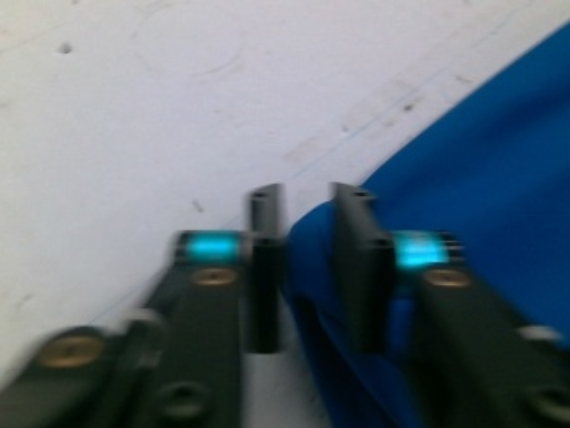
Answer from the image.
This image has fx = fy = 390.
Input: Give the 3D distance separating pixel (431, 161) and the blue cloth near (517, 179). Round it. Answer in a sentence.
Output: Measured in 3D, the distance from pixel (431, 161) to the blue cloth near (517, 179) is 0.03 meters.
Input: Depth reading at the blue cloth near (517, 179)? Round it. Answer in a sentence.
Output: The blue cloth near (517, 179) is at a depth of 0.13 meters.
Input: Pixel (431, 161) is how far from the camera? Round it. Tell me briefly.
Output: The image puts pixel (431, 161) at a depth of 0.13 meters.
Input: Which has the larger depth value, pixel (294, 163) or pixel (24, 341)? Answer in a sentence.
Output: Comparing how far pixel (294, 163) and pixel (24, 341) are from the camera, the farther is pixel (294, 163).
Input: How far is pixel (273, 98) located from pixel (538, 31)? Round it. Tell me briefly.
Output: Straight-line distance, pixel (273, 98) to pixel (538, 31): 0.14 meters.
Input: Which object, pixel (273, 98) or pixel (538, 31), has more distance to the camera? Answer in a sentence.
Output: Of the pair pixel (273, 98) and pixel (538, 31), the one farther out is pixel (538, 31).
